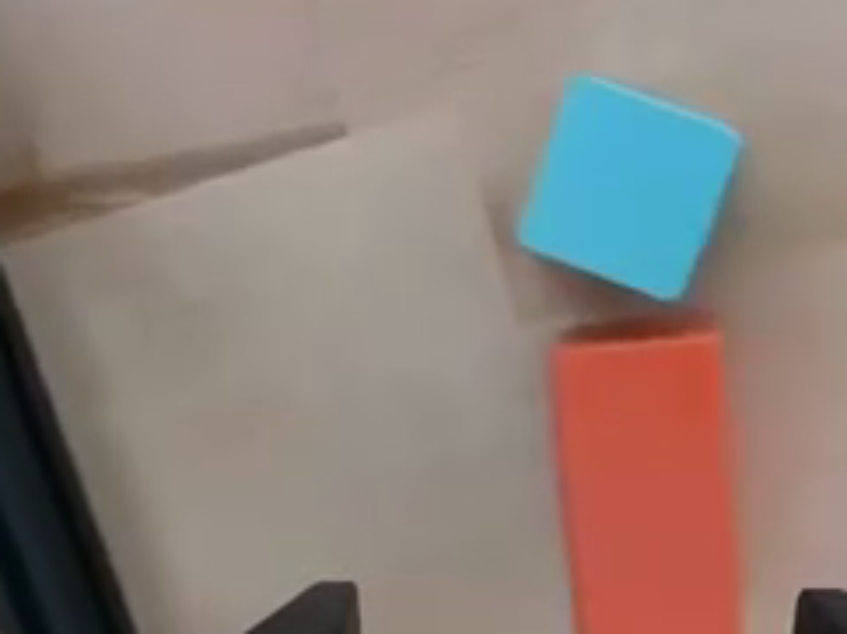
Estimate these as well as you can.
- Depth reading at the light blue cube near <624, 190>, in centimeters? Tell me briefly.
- 18.4 centimetres or so.
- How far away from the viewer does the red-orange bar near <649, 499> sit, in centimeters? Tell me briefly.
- Looks like 19.8 centimetres.
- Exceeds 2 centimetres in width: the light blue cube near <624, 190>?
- Yes.
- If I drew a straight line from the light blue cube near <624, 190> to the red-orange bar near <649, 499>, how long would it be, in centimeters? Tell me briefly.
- About 5.3 centimetres apart.
